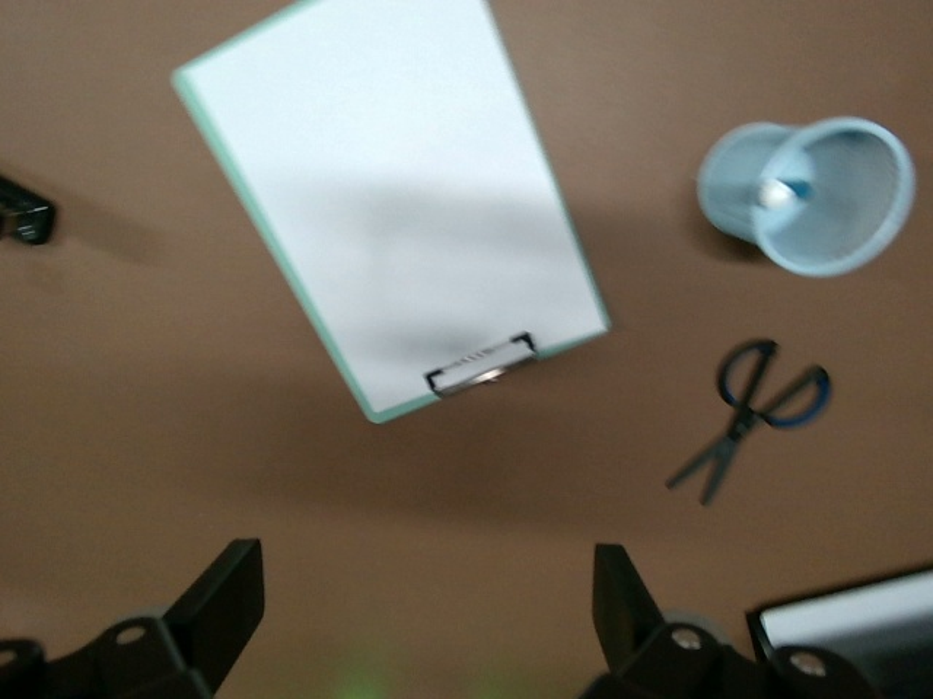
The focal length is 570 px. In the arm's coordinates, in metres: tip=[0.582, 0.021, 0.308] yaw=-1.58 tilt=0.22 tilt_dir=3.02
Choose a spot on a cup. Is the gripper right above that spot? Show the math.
Cup: pixel (809, 197)
Spot straight below the gripper: (462, 299)
Gap right in the picture: about 0.257 m
Gap up in the picture: about 0.081 m
Picture right, in the arm's axes = (cos(yaw), sin(yaw)) = (cos(-1.58), sin(-1.58)) = (-0.009, -1.000)
Picture up, in the arm's axes = (-sin(yaw), cos(yaw)) = (1.000, -0.009)
Move = gap right * picture right + gap up * picture up = 0.257 * (-0.009, -1.000) + 0.081 * (1.000, -0.009) = (0.079, -0.258) m
Goal = tip + move = (0.582, 0.021) + (0.079, -0.258) = (0.661, -0.237) m
Distance to move = sqrt(0.079^2 + (-0.258)^2) = 0.270 m
Lined up (within 0.02 m)? 0.270 >= 0.02, so no
